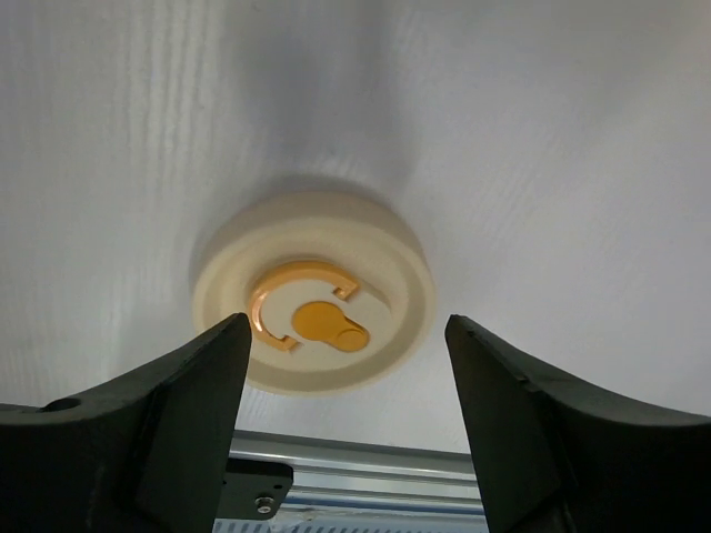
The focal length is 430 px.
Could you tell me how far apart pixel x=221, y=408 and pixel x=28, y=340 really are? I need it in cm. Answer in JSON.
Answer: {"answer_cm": 16.2}
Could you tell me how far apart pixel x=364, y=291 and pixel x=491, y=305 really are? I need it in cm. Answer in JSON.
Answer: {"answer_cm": 8.3}
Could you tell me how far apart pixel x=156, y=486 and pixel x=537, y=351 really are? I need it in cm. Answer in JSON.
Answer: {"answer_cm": 24.5}
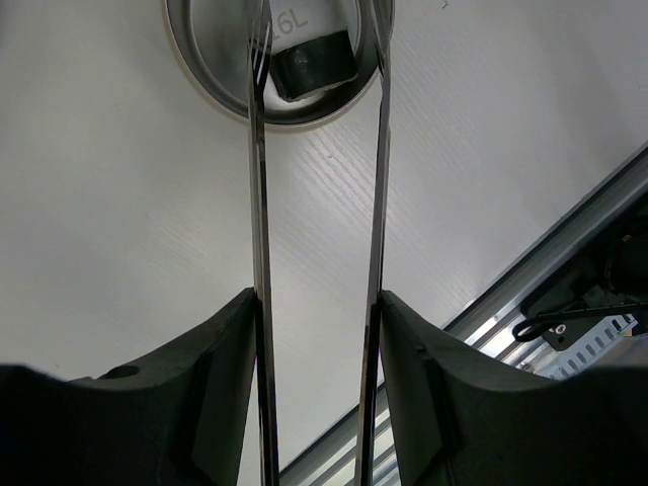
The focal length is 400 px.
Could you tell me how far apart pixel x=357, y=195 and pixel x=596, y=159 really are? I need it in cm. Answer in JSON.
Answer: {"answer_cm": 19.3}
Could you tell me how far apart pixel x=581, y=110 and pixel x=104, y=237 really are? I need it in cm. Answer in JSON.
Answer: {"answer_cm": 34.9}
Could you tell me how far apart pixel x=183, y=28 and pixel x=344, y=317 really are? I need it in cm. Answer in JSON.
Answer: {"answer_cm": 22.5}
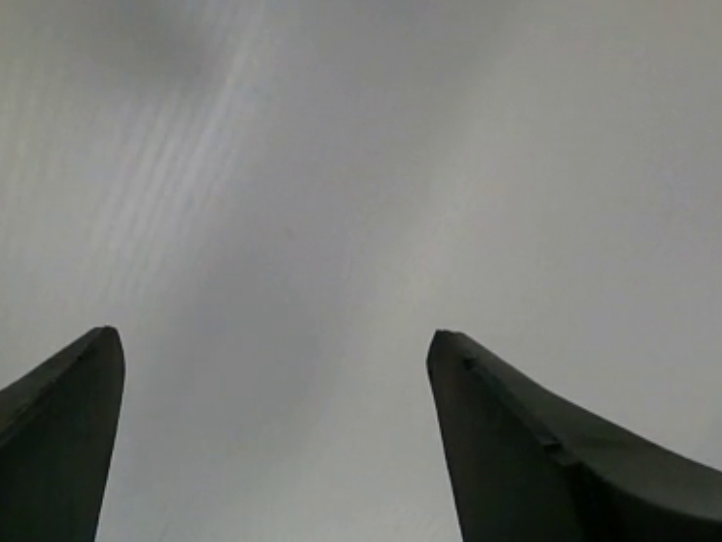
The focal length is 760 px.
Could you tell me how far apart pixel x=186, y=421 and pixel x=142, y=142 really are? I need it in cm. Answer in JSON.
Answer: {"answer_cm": 11.4}
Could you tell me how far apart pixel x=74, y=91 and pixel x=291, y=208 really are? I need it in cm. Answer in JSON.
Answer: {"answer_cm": 8.2}
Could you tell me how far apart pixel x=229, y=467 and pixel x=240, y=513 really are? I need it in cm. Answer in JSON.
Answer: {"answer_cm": 2.8}
